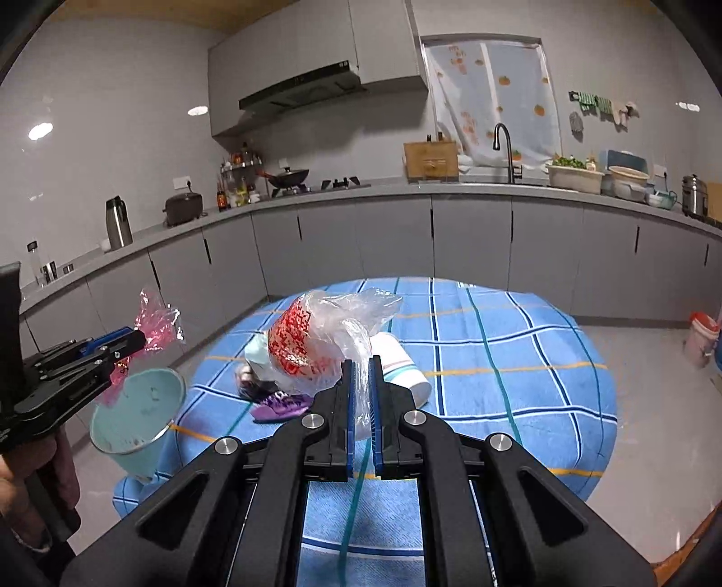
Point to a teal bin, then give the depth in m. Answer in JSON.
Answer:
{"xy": [135, 415], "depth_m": 0.394}

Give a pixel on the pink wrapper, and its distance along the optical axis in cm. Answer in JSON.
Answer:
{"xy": [156, 322], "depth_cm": 20.9}

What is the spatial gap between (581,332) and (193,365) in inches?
69.17

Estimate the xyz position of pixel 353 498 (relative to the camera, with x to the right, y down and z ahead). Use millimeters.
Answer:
(-4, 175, 195)

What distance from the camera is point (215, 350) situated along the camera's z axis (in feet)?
1.454

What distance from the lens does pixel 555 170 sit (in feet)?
3.723

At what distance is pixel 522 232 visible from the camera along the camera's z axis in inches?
48.55

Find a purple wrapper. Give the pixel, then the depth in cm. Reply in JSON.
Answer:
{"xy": [282, 404], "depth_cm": 28.7}

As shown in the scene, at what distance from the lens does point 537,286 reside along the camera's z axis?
1305 mm

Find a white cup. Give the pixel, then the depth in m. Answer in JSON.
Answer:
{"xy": [403, 366], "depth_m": 0.295}

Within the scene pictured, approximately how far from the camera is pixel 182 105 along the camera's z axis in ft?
5.041

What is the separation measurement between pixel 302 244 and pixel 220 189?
1.084m

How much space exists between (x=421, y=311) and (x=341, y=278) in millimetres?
1303

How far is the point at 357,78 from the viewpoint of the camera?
1.404m

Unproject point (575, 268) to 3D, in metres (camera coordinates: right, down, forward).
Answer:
(1.185, -0.152, 1.168)

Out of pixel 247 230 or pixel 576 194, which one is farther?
pixel 247 230

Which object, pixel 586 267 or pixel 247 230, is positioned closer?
pixel 586 267

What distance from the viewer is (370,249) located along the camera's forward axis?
5.280ft

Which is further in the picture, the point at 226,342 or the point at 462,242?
the point at 462,242

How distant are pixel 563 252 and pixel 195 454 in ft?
5.349

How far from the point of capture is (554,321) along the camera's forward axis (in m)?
0.372
